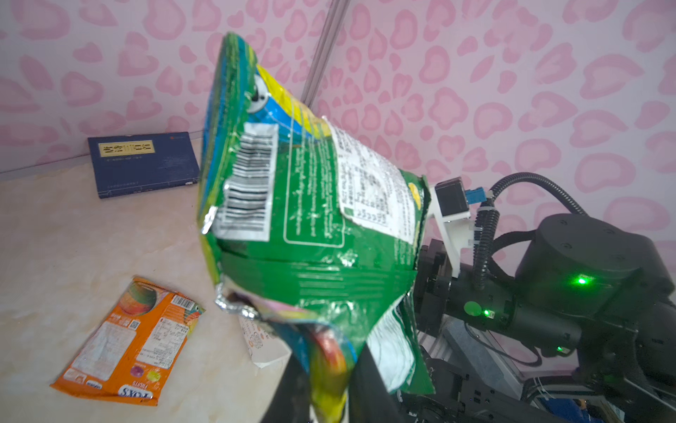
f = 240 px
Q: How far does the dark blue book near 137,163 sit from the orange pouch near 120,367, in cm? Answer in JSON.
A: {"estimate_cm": 36.7}
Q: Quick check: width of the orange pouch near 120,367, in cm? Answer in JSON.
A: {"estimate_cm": 12.8}
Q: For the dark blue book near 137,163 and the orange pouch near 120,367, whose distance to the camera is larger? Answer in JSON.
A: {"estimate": "dark blue book"}
